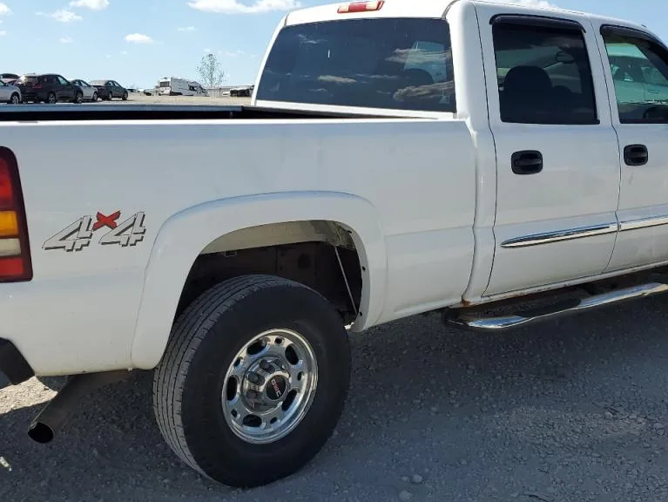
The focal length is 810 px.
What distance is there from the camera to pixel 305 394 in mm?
3362

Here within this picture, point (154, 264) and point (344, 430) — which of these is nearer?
point (154, 264)

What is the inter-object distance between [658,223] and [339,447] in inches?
91.8

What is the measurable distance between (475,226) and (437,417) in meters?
0.98

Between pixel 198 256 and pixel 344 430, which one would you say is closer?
pixel 198 256

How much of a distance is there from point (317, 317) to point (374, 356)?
62.6 inches

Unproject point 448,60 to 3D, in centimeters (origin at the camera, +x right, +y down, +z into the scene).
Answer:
(54, -91, 386)

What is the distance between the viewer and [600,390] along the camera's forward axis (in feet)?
14.4

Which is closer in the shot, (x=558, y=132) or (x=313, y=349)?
(x=313, y=349)

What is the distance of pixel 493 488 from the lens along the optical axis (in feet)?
10.9

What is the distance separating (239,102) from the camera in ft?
18.3

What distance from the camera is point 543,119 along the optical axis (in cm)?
404

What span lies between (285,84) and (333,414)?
219 cm

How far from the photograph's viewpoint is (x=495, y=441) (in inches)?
148

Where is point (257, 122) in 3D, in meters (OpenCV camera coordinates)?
(-0.29, -0.49, 3.06)

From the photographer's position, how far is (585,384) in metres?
4.44

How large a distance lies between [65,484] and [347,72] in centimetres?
250

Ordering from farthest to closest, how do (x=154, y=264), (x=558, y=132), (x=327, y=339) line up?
(x=558, y=132), (x=327, y=339), (x=154, y=264)

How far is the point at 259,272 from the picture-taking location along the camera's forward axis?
3.70 meters

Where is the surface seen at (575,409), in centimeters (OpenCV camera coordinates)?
(122, 80, 413)

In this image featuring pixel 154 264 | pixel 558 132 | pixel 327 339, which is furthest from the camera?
pixel 558 132

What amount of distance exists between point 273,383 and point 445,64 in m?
1.73

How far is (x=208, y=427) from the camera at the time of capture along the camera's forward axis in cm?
304
